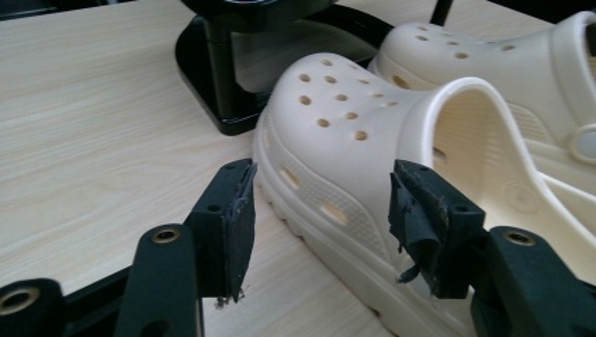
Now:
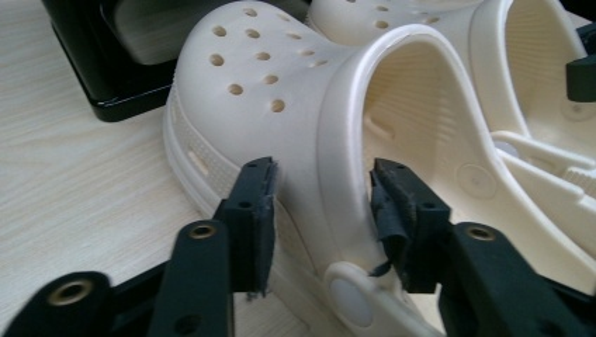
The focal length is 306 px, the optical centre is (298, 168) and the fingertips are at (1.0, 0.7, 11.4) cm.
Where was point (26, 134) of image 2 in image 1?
[173, 143]
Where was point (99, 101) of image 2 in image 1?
[223, 119]
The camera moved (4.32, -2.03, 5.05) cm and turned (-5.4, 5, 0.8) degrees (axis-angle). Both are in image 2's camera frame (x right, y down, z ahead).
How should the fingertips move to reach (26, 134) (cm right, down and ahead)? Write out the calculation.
Same point in image 1: (173, 143)
Lens distortion: small
Corrected for the turn = (173, 143) rotated by (5.4, -5, -0.8) degrees = (138, 114)
Disparity in x = 138 - 26 = 112 px
Pixels from centre = 138 - 298 = -160 px
Depth = (focal length · move right - pixels from centre · move ahead) / disparity = (306 · 4.32 - (-160) · 5.05) / 112 = (1321.92 - (-808)) / 112 = 2129.92 / 112 = 19.0 cm
Right of the camera ≈ -17.1 cm
Down from the camera ≈ -2.2 cm
Offset = (right, down, depth) - fingertips = (-17.1, -2.2, 19.0) - (1.0, 0.7, 11.4) = (-18.1, -2.9, 7.6) cm
Is that point where the fingertips would close? no
